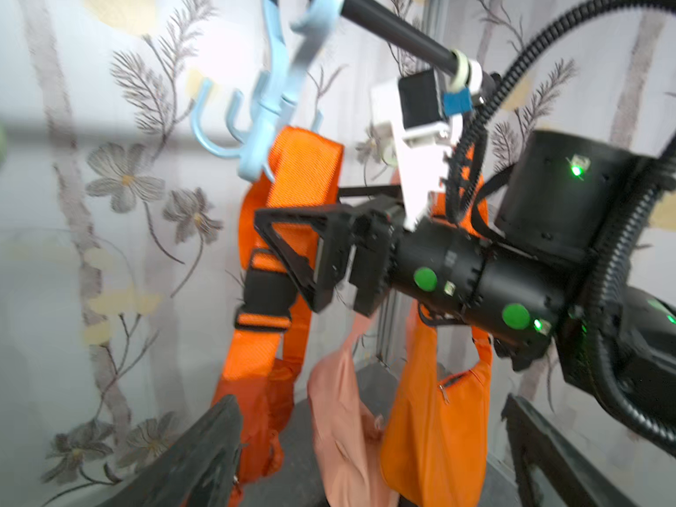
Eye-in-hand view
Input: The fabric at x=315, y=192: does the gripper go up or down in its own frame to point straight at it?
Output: Shift up.
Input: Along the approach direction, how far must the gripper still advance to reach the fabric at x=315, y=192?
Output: About 12.9 cm along the axis.
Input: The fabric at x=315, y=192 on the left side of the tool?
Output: Yes.
